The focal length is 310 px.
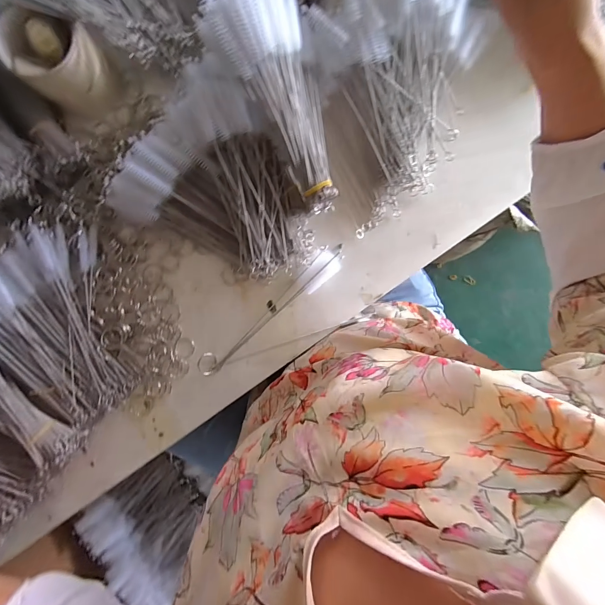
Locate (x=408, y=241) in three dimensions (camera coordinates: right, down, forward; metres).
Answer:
(0.130, -0.077, 0.385)

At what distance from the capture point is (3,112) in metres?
0.309

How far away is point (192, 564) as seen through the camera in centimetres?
24.7

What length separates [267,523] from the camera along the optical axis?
0.717 ft

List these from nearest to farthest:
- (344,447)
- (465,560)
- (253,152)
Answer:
(465,560) → (344,447) → (253,152)

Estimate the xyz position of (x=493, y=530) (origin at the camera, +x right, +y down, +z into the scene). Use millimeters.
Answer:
(82, 98, 144)

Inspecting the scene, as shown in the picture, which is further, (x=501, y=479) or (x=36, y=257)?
(x=36, y=257)

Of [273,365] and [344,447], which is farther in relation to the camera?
[273,365]

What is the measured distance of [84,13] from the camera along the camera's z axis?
0.872 feet

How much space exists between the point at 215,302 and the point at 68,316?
0.166 m

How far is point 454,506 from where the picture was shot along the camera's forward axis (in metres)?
0.159

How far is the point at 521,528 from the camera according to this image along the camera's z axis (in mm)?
142

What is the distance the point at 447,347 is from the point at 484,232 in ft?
2.425

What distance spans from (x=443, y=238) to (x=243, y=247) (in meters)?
0.242

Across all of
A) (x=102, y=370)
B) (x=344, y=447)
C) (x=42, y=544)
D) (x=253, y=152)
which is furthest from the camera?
(x=42, y=544)

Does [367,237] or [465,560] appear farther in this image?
[367,237]

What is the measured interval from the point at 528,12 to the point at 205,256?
344mm

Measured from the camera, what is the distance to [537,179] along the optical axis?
27.0 centimetres

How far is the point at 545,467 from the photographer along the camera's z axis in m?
0.160

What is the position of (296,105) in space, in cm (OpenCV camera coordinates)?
(-0.7, -19.7, 29.5)

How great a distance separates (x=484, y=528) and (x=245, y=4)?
0.378 m

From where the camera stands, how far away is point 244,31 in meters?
0.246

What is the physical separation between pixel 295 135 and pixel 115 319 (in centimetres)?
29.4
